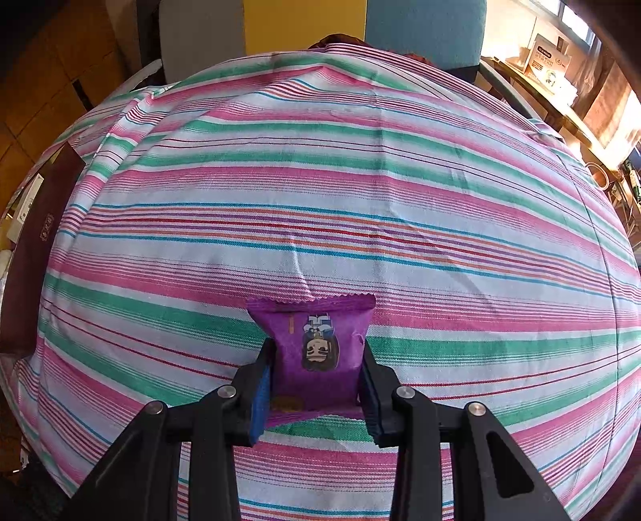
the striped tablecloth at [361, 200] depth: 15.9 cm
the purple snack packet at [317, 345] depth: 9.9 cm
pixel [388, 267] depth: 14.1 cm
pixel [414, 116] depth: 20.3 cm
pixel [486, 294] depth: 13.4 cm
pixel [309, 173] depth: 16.9 cm
